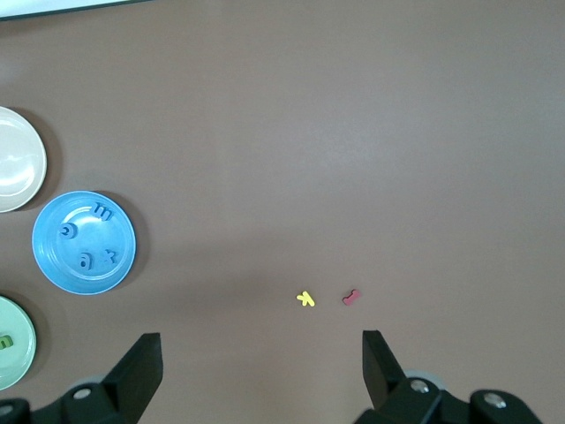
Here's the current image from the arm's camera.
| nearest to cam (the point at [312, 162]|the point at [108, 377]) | point at [108, 377] |
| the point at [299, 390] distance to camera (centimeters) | 67.7 |
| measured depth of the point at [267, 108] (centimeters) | 63.3 |
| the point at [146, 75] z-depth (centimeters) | 63.3 |
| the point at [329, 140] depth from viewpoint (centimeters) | 63.5 |
